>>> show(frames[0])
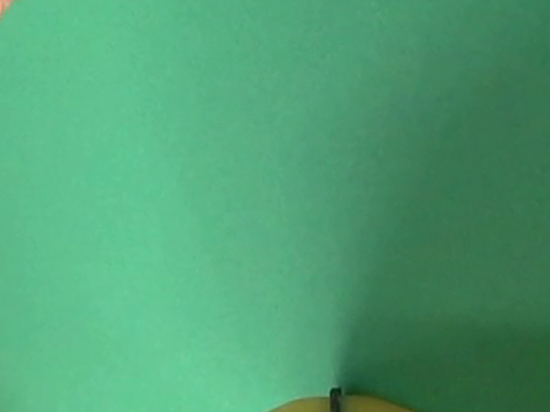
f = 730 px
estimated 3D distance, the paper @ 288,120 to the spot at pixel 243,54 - 10 millimeters
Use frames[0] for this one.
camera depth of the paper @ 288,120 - 85 millimeters
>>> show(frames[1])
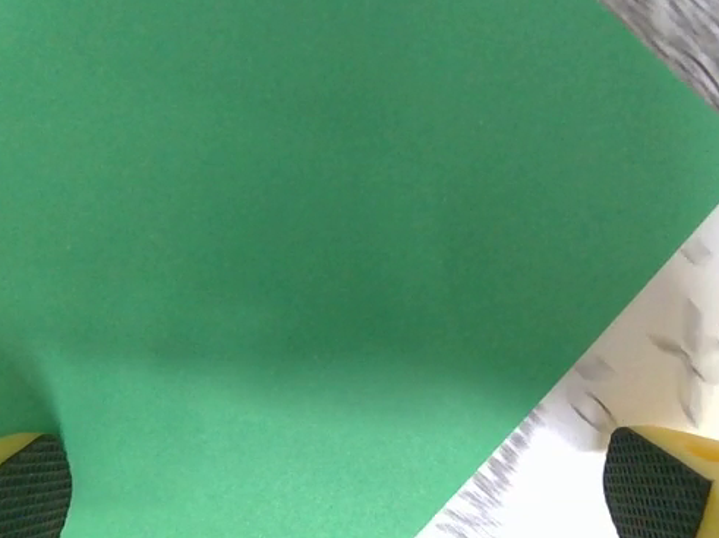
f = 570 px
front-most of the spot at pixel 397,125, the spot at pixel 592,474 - the spot at pixel 397,125
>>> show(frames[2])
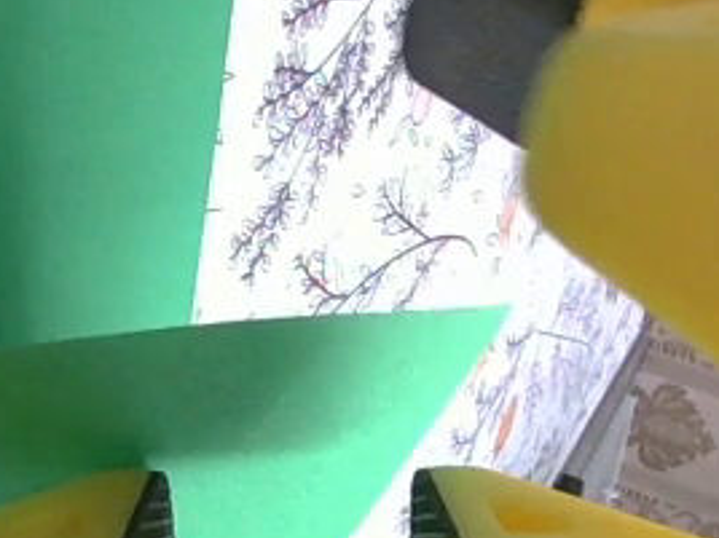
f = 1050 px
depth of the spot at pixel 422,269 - 239 millimeters
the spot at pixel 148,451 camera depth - 111 millimeters
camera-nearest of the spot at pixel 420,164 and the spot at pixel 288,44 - the spot at pixel 288,44
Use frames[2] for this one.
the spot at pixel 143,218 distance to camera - 130 millimeters
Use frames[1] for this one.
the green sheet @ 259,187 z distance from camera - 82 millimeters
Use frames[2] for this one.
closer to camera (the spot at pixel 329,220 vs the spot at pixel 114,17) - the spot at pixel 114,17
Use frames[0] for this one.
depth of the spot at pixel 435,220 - 73 millimeters
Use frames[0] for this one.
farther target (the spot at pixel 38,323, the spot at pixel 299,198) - the spot at pixel 38,323
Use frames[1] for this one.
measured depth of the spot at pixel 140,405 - 89 millimeters
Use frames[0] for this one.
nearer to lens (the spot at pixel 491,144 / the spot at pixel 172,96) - the spot at pixel 491,144
